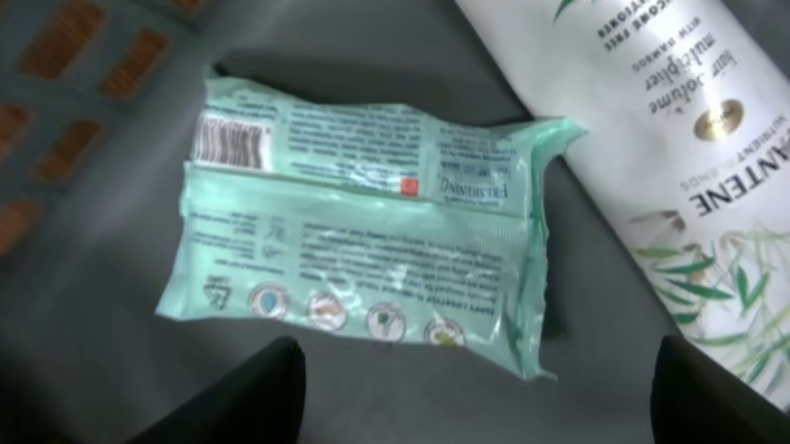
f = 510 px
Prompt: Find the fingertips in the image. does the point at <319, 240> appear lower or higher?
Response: Higher.

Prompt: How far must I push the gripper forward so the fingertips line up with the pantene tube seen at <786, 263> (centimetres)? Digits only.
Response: 3.5

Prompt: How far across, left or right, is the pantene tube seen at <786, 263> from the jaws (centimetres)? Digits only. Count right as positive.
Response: 8.1

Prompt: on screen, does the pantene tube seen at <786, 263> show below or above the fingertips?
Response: Above.

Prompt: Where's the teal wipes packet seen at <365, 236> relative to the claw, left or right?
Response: left

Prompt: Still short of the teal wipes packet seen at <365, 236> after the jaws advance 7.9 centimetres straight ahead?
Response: No.

